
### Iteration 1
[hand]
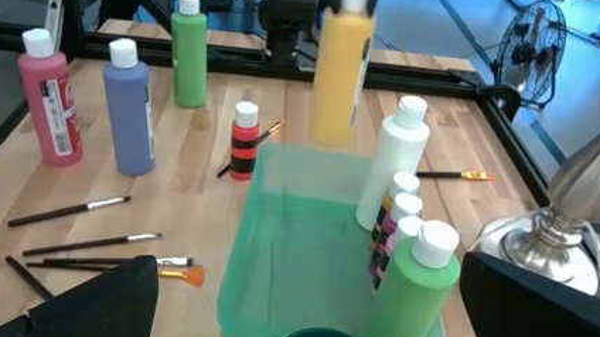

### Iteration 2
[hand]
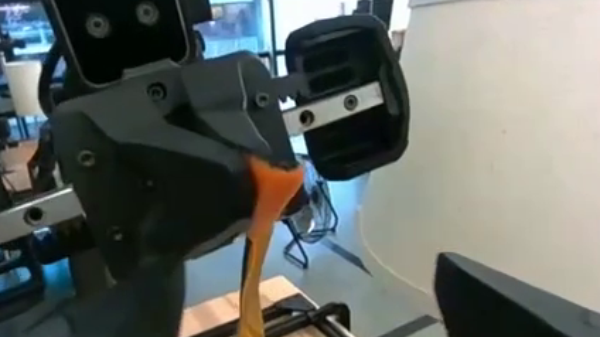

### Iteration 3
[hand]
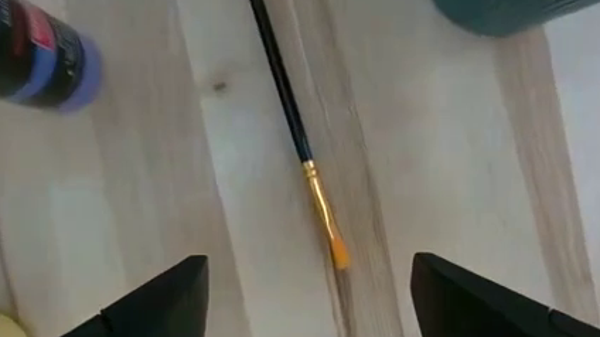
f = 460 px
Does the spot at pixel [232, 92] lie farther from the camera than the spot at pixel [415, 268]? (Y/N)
Y
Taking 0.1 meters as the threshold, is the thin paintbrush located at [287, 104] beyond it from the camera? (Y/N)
Y
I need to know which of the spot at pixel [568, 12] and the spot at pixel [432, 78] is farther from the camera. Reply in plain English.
the spot at pixel [432, 78]
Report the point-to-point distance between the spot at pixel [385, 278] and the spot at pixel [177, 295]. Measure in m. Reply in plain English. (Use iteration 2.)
~0.256 meters
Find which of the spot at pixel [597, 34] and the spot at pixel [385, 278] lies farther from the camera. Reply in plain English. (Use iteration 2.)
Farther: the spot at pixel [385, 278]
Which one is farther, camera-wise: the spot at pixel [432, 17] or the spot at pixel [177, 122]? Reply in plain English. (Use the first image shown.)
I'd go with the spot at pixel [432, 17].
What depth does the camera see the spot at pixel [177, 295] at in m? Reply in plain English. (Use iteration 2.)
Somewhere near 0.095 meters.
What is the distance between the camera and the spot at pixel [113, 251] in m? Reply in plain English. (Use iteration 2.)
Estimated at 0.133 meters.
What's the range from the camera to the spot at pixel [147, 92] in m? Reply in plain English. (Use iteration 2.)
Roughly 0.149 meters from the viewpoint.
